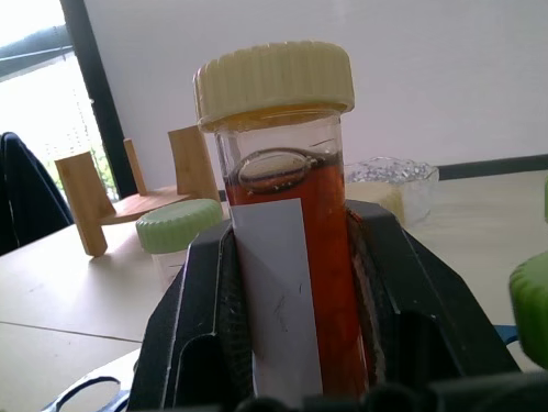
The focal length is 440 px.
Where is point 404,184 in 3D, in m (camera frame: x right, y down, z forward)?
(0.126, -0.021, 0.432)

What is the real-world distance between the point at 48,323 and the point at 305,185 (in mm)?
386

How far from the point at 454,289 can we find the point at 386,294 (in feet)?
0.044

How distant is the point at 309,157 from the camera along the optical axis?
0.267ft

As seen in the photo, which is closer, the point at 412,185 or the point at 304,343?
the point at 304,343

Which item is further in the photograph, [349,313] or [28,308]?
[28,308]

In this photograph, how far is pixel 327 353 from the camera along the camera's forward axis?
0.087 m

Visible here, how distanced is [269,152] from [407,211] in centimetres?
37.6

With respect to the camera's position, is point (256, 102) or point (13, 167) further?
point (13, 167)

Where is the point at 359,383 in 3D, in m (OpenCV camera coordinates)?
(0.018, 0.037, 0.090)

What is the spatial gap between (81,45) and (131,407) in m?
1.012

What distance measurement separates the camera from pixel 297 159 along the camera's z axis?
3.20 inches

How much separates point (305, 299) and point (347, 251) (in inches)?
0.52

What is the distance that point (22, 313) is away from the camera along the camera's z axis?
1.372 ft

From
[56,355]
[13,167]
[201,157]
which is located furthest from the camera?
[13,167]

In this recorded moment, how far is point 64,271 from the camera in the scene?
20.52 inches

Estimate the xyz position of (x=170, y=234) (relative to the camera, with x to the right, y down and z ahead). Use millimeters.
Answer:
(-37, 10, 154)

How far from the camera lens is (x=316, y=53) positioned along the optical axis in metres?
0.079

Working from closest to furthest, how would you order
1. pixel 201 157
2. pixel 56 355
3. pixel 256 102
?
pixel 256 102, pixel 56 355, pixel 201 157

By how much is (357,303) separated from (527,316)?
0.031 m

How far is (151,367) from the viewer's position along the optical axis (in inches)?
2.45

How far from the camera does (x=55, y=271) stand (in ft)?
1.729

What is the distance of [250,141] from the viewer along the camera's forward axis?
0.083 metres
